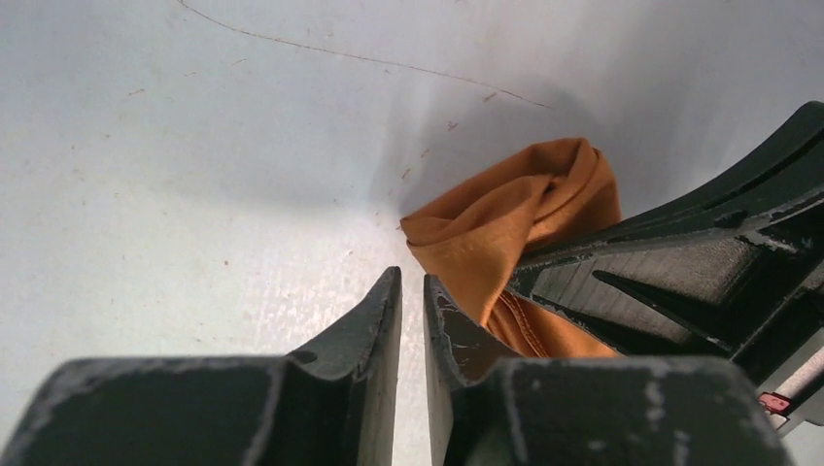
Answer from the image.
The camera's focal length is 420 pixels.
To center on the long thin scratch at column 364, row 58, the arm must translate left.
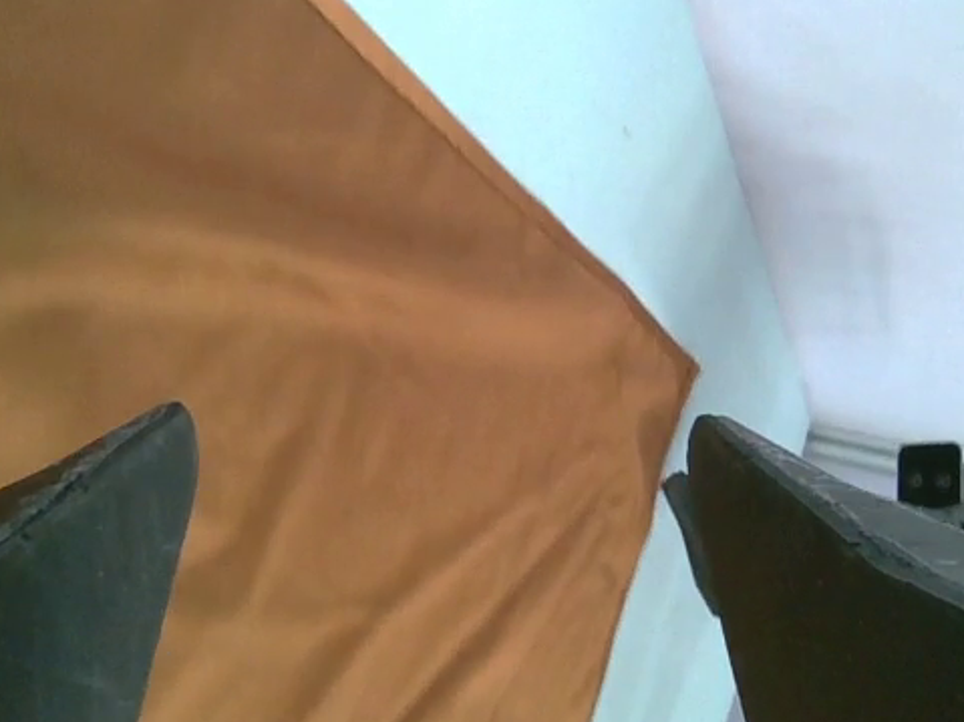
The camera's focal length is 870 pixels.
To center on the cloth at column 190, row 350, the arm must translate left.
